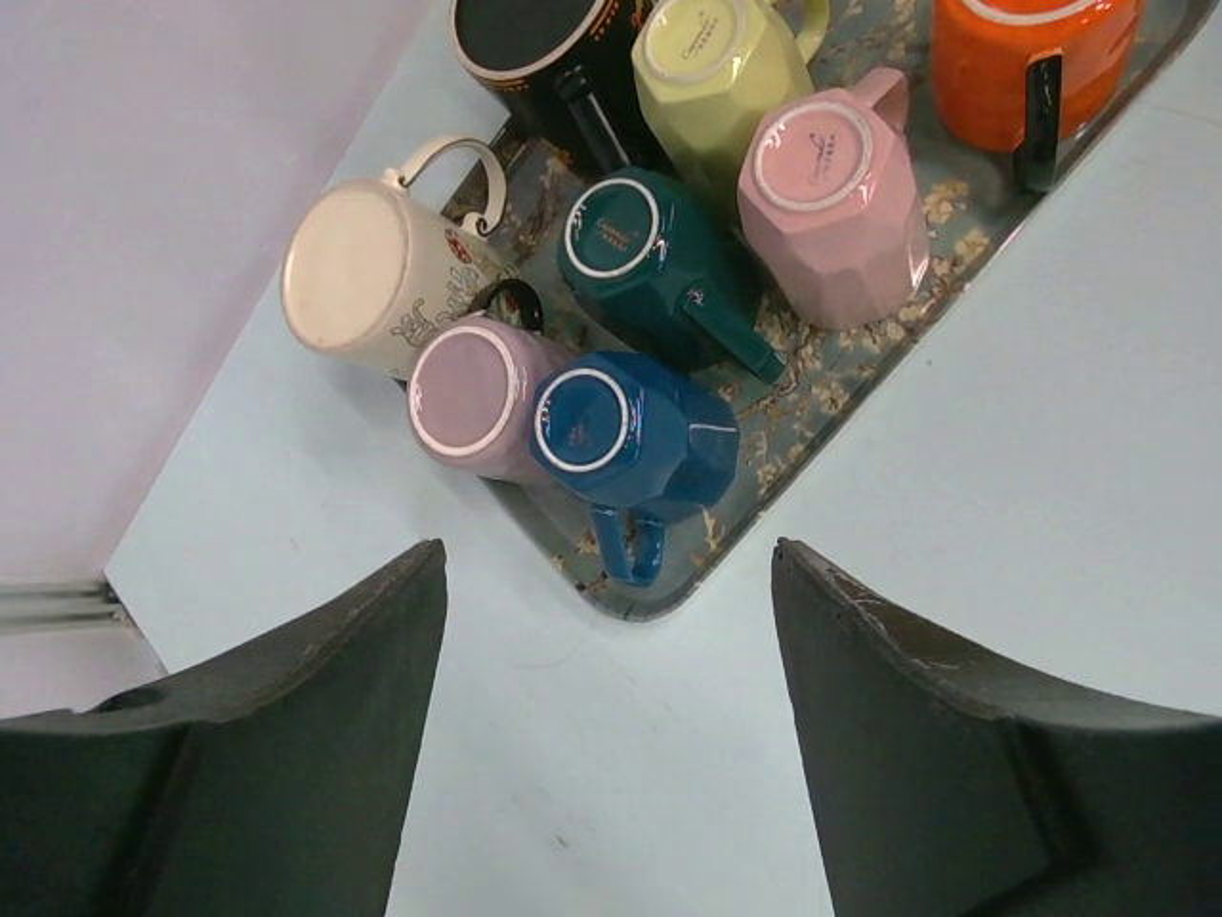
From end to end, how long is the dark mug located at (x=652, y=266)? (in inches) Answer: 4.7 in
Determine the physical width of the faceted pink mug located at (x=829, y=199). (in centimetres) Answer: 7.4 cm
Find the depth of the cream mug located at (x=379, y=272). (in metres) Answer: 0.401 m
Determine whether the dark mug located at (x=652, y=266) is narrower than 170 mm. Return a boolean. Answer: true
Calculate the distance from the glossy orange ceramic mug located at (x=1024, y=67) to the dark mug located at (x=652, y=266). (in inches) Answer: 7.0 in
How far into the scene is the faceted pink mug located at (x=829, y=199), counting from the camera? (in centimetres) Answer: 29.8 cm
